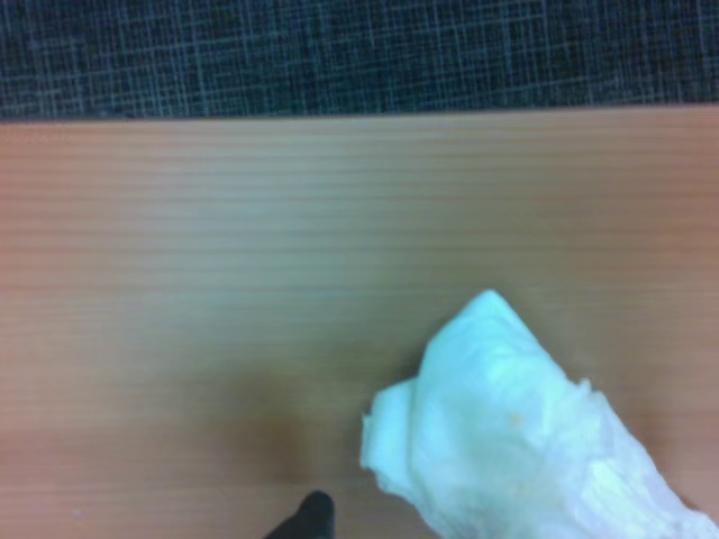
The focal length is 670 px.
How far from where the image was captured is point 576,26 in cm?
62.1

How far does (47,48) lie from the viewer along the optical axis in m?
0.604

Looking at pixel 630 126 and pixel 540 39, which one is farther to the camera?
pixel 540 39

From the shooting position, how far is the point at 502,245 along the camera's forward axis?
15.1 cm

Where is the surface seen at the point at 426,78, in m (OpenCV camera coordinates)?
(0.052, -0.179, 0.619)

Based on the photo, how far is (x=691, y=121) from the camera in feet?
0.498

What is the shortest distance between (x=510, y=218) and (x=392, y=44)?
50.3 centimetres

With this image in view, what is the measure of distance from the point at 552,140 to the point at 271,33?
0.514 metres

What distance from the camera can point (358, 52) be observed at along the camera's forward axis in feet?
2.015

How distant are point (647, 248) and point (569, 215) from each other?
0.019m

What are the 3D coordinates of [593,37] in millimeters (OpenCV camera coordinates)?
(206, -216, 623)

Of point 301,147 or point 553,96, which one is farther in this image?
point 553,96

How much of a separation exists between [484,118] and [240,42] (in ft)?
1.679

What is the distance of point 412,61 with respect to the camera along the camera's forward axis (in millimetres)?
617

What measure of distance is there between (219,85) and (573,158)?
0.519 metres

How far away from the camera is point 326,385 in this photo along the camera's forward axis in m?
0.150

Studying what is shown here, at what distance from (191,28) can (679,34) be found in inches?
17.54

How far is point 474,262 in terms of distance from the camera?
0.151 metres

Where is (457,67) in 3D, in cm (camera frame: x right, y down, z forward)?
(8.1, -18.8, 61.9)

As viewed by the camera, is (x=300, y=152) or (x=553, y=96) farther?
(x=553, y=96)

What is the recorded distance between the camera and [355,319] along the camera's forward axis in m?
0.150
